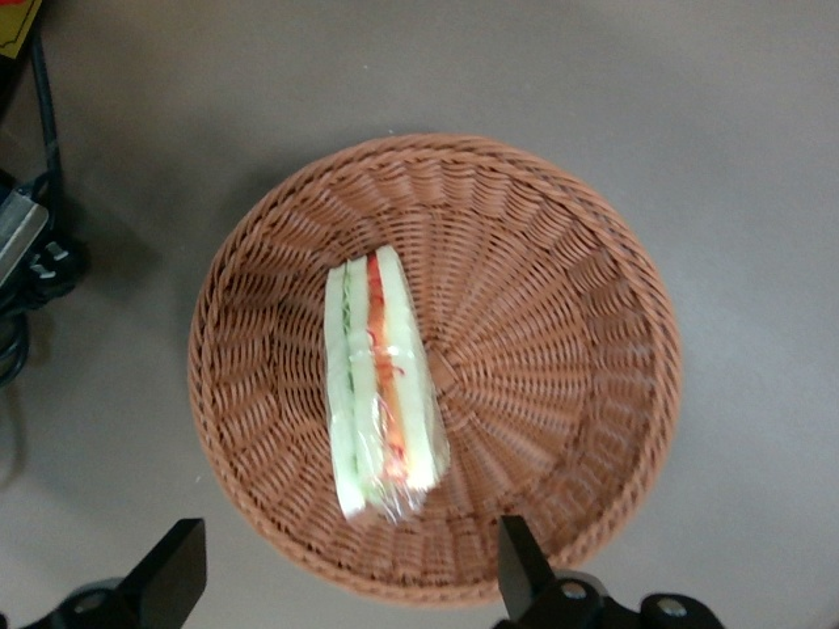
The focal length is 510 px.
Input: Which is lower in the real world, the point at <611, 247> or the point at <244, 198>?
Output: point at <244, 198>
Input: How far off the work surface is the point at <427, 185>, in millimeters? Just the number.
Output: 32
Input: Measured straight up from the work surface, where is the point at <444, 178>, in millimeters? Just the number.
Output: 38
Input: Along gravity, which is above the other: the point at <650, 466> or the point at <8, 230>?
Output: point at <8, 230>
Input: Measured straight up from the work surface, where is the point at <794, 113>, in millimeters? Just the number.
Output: 0
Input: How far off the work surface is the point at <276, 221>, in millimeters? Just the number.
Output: 49
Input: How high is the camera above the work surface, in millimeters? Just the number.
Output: 344
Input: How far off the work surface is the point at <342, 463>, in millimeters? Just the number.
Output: 119
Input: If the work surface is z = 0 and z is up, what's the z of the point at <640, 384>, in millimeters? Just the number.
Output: 43
